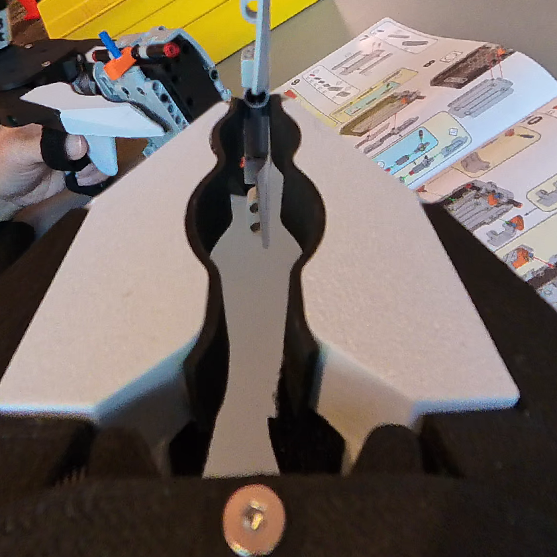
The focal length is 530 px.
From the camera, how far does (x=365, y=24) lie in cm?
40.7

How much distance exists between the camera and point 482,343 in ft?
0.250

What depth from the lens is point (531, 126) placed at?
0.260 metres

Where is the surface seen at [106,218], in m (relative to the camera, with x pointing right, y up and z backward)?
(-0.030, 0.011, -0.092)

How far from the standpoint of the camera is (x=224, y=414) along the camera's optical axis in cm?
25.3

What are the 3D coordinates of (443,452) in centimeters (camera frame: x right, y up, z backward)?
(1.8, -1.8, -6.7)

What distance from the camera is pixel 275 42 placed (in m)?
0.462

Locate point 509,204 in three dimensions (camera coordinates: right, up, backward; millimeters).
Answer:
(103, 35, -239)

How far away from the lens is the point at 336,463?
0.719 feet

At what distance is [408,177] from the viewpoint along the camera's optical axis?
27.7 centimetres

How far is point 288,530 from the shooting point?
5.7 cm

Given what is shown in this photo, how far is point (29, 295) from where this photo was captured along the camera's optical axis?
0.080 m
